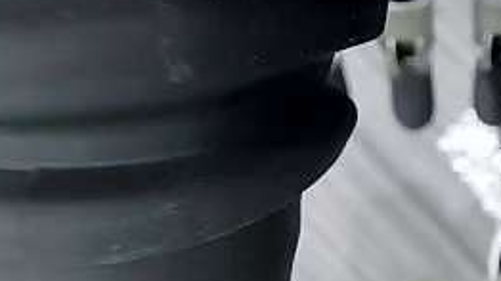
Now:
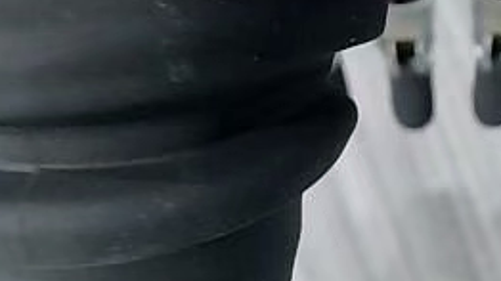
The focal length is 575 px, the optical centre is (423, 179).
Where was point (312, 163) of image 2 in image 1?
on the gripper
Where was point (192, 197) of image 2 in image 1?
on the gripper
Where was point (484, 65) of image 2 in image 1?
on the gripper
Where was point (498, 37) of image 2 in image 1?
on the gripper
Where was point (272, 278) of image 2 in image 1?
on the gripper
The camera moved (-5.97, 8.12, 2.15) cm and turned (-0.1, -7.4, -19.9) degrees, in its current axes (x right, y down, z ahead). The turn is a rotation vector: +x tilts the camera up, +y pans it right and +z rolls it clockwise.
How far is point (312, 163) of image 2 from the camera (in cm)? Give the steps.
Same point in image 1: it moves with the camera, so can't triangulate
Depth ~ 6.2 cm
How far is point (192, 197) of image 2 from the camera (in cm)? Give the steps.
Same point in image 1: it moves with the camera, so can't triangulate
Depth ~ 5.2 cm
